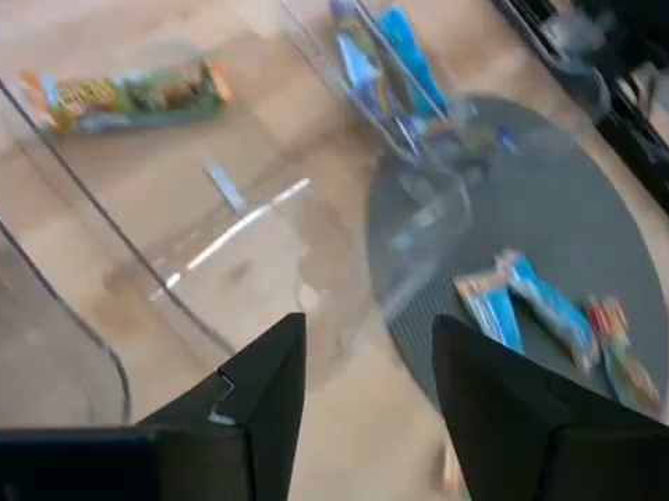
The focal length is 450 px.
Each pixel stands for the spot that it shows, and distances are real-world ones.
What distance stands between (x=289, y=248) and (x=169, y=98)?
129 mm

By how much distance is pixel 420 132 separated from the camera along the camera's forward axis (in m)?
0.425

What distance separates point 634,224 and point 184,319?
52.6cm

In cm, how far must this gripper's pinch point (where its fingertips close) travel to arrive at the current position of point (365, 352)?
22.1

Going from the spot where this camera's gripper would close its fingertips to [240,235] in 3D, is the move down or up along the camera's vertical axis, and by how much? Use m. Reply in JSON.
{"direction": "up", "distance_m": 0.030}

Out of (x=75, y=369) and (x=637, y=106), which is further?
(x=637, y=106)

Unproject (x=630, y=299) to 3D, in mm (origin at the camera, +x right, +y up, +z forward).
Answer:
(318, -53, 484)

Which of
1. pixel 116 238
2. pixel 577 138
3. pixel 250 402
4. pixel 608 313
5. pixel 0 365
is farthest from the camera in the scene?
pixel 577 138

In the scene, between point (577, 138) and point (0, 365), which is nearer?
point (0, 365)

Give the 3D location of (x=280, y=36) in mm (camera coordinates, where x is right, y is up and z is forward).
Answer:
(-47, 185, 391)

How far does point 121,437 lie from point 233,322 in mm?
260

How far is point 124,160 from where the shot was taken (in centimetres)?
29.2

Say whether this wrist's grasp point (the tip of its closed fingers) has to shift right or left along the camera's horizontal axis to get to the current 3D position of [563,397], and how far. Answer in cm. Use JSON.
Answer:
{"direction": "right", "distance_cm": 2.5}

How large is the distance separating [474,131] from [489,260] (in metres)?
0.142

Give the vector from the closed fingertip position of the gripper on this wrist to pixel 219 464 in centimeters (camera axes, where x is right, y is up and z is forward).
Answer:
(-2.1, -0.3, -6.2)

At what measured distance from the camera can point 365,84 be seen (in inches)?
15.97

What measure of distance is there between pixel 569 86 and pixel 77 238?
575 millimetres

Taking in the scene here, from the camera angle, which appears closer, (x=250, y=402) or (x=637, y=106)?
(x=250, y=402)

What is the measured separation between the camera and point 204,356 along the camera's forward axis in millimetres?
273

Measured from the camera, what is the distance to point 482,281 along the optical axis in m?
0.387

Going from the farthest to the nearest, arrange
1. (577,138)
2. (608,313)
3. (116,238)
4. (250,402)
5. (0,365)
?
(577,138) > (608,313) > (116,238) > (0,365) > (250,402)

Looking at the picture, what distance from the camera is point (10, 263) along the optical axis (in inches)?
9.56

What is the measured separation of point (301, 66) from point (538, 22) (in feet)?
1.170

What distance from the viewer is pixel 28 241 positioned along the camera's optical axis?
0.251m

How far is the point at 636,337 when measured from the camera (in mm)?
467

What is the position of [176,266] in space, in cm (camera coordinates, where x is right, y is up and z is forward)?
(-10.0, -1.0, 28.4)

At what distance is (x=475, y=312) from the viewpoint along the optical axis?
0.370 metres
